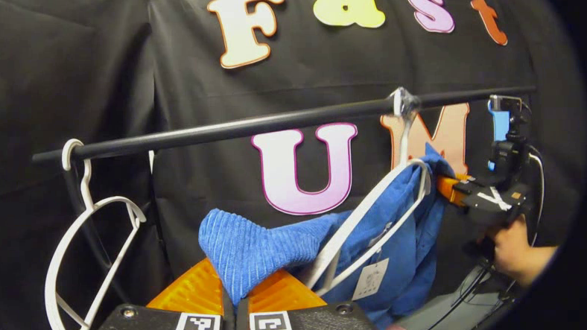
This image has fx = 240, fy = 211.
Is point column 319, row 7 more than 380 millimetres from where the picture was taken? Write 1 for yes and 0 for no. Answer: 1
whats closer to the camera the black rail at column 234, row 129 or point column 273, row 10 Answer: The black rail at column 234, row 129
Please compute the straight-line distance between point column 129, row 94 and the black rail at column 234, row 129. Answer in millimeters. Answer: 553 millimetres
